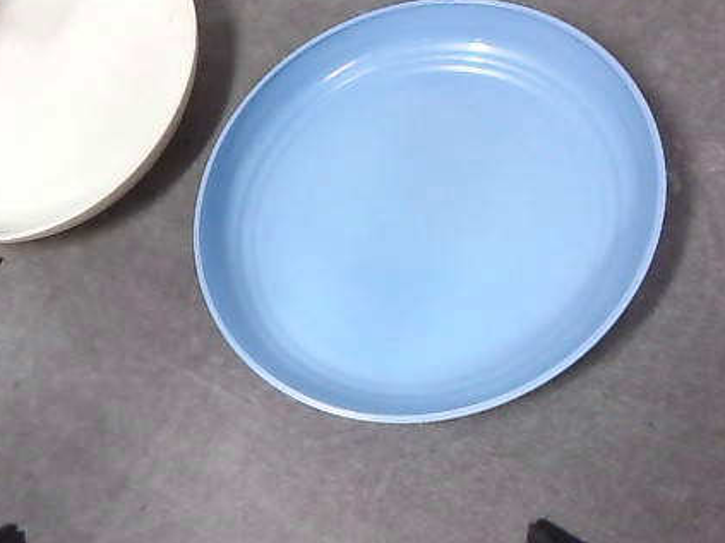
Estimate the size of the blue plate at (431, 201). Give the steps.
True size ~ 19.7 cm
Edges: (197, 209), (662, 209)
Size in the image = 662 - 197 = 465 px
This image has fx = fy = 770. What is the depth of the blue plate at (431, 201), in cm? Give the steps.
Depth = focal length * true size / size in the image = 770 * 19.7 / 465 = 32.6 cm
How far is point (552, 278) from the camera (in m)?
0.324
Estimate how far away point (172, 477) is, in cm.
35.7
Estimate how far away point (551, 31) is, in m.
0.335
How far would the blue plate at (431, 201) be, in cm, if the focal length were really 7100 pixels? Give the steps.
Depth = focal length * true size / size in the image = 7100 * 19.7 / 465 = 300.8 cm
